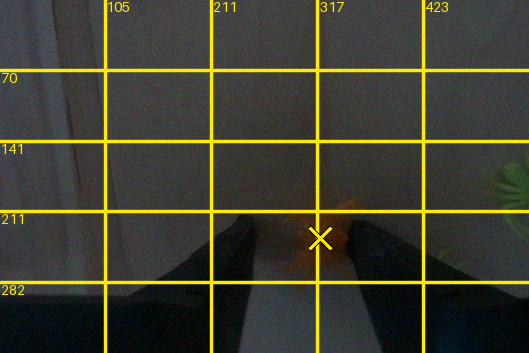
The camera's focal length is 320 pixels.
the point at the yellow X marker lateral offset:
0.003 metres right.
